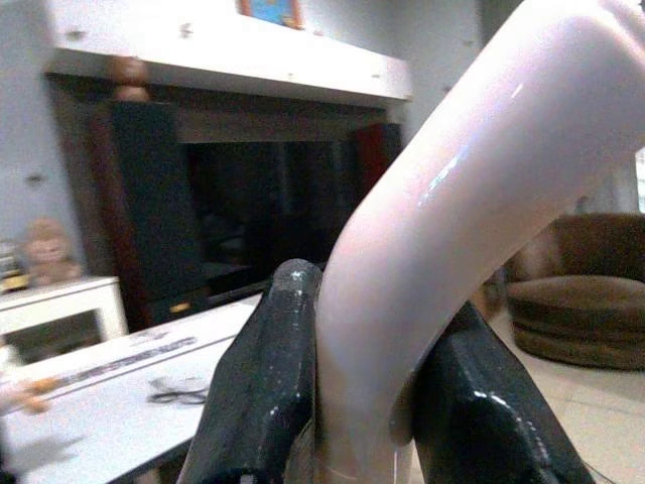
1. At what distance from the camera does the spot at pixel (x=353, y=439) appear, in cm? Just the number.
6.9
2. Find the depth of the spot at pixel (x=384, y=458). Give it in cm. Just the number.
7.1
3. which one closer to camera, the spot at pixel (x=171, y=374) or the spot at pixel (x=272, y=343)?
spot at pixel (x=272, y=343)
4. Say the depth of the spot at pixel (x=339, y=422). Give it in cm. Just the number.
6.8
5. Please give distance of the spot at pixel (x=353, y=439) from the spot at pixel (x=272, y=343). Give it in cm. Just the number.
2.3
6. Guess how far the spot at pixel (x=318, y=450) is from the lens. Give it in cm. Just the number.
7.1
7. What is the depth value of the spot at pixel (x=411, y=300), in cm? Just the number.
6.0
